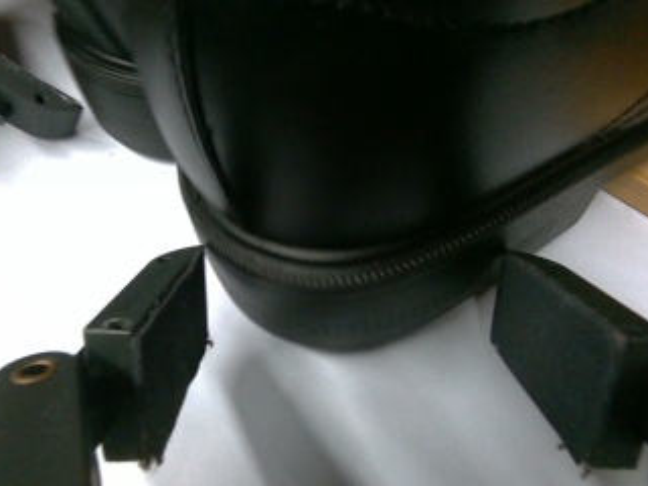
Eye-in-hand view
(1) What distance is the spot at (94, 100) from the camera at? Tell me briefly.
Solution: 14.5 cm or so.
(2) What distance is the spot at (132, 442) from the camera at? Tell me briefly.
Solution: 6.6 cm or so.
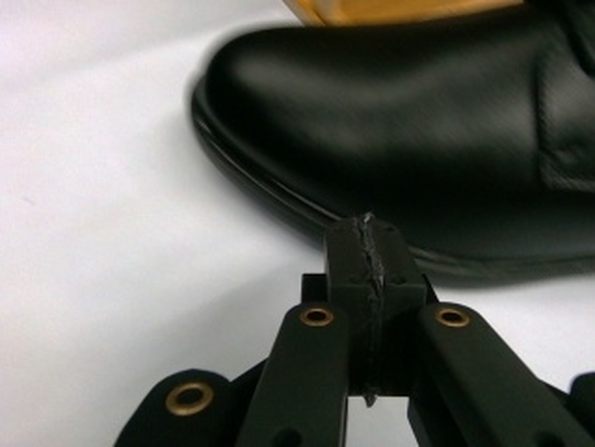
(3) What distance is the spot at (225, 179) from the camera at? Tell me briefly.
Solution: 19.5 cm or so.
(4) What distance is the spot at (519, 198) from the camera at? Tell me briefly.
Solution: 14.3 cm or so.
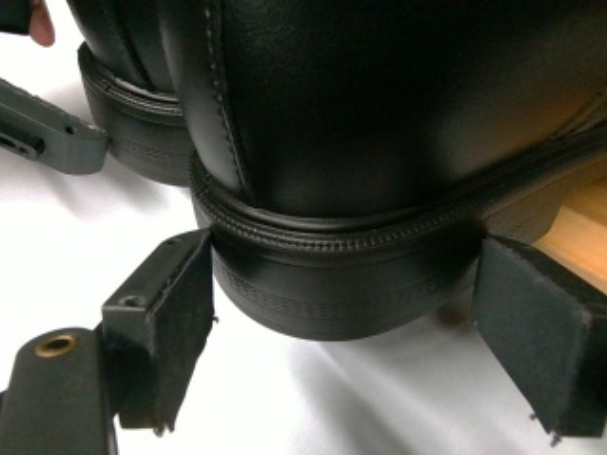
(5) What distance is the spot at (80, 436) from the camera at? Tell me briefly.
Solution: 4.5 cm or so.
(6) What distance is the spot at (499, 336) from the camera at? Tell me briefly.
Solution: 8.5 cm or so.
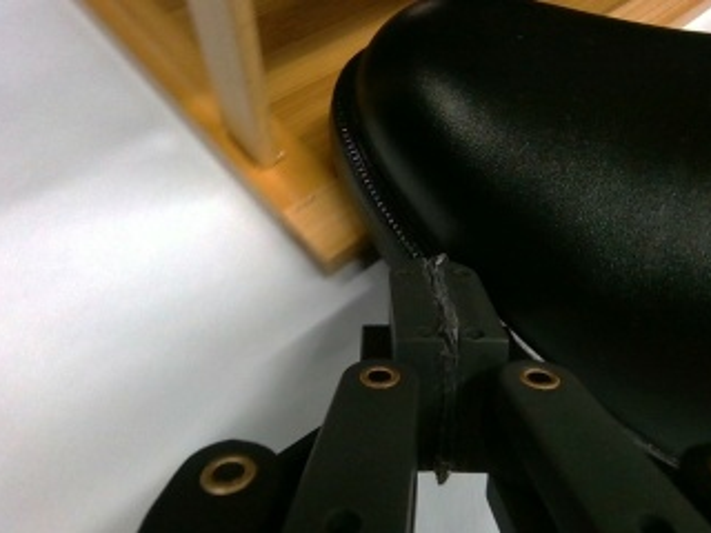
(7) What distance is the spot at (563, 143) from the camera at? Tell me briefly.
Solution: 9.2 cm or so.
(8) What distance is the spot at (636, 234) from the camera at? Tell me briefly.
Solution: 8.3 cm or so.
